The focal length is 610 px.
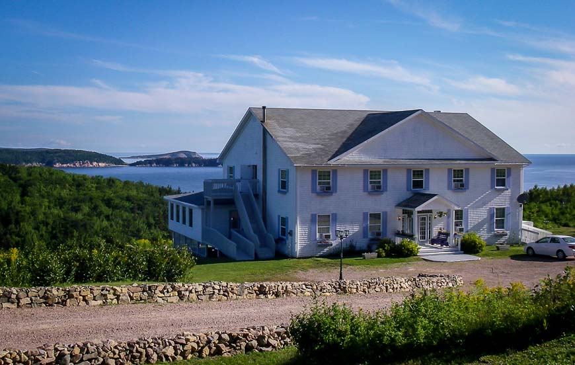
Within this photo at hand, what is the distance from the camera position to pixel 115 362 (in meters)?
11.8

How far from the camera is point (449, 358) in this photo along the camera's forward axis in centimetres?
1123

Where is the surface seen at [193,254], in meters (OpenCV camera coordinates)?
(-5.24, 3.99, 34.00)

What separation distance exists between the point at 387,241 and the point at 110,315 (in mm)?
17408

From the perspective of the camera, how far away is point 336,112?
35.9 metres

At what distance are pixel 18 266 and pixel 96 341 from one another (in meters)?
7.78

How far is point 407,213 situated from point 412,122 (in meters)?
4.70

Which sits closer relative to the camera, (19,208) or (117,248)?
(117,248)

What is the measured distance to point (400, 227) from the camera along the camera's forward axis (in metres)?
31.1

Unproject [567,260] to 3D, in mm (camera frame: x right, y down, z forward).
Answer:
(12510, 3500, 27328)

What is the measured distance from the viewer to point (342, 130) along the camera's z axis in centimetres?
3338

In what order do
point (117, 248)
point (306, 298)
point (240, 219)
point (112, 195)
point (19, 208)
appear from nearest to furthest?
point (306, 298)
point (117, 248)
point (240, 219)
point (19, 208)
point (112, 195)

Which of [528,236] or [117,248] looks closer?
[117,248]

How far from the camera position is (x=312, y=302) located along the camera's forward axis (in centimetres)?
1742

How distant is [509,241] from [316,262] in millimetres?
12418

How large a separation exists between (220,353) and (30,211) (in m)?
55.3

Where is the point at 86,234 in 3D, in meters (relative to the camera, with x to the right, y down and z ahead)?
(-18.28, 4.73, 55.72)

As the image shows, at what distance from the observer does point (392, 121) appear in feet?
104

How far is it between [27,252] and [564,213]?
117ft

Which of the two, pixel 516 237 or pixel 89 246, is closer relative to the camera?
pixel 89 246

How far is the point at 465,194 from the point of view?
32594mm

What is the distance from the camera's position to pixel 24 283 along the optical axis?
1783 cm

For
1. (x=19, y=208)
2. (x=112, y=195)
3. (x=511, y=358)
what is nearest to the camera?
(x=511, y=358)
